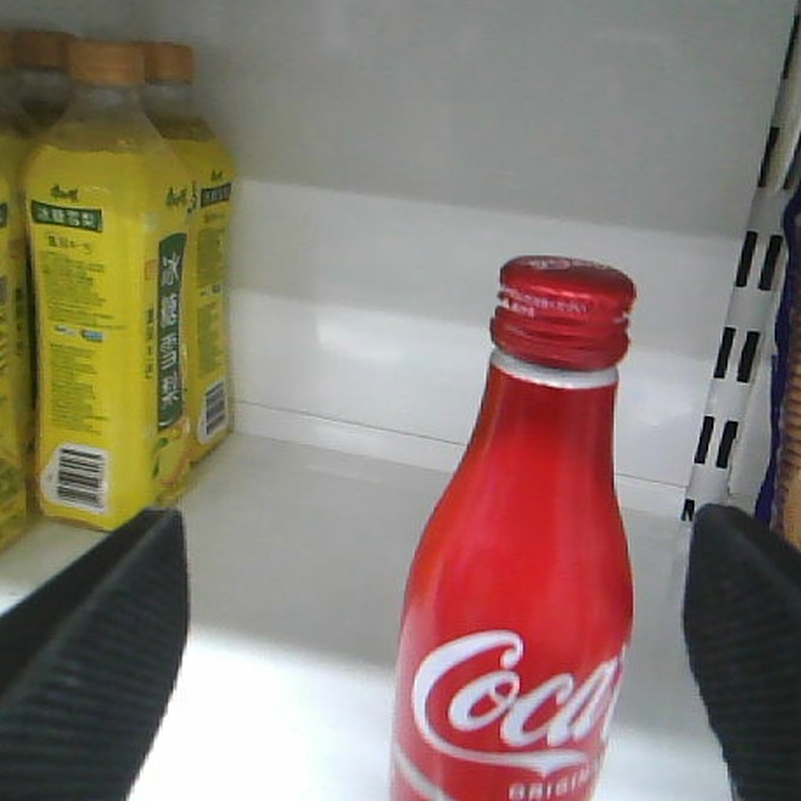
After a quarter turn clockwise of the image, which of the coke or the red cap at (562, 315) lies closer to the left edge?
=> the coke
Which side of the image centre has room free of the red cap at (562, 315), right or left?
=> left
